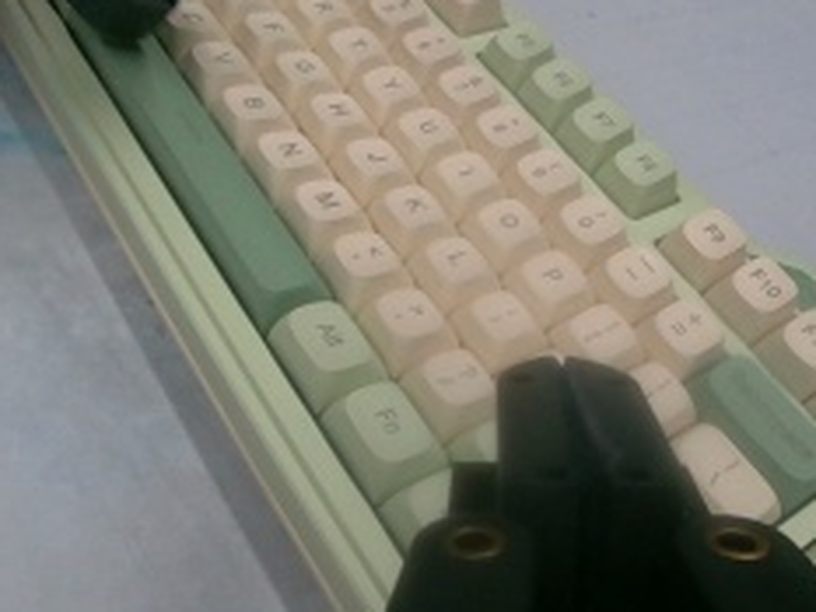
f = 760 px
Query: Pushing it away from the image centre, which direction does the green space bar go: left or right?
(A) left
(B) right
Result: (A) left
Query: Suppose the picture is rotated 270 degrees clockwise. Is the green space bar then in the top or bottom half?
(A) bottom
(B) top
Result: (A) bottom
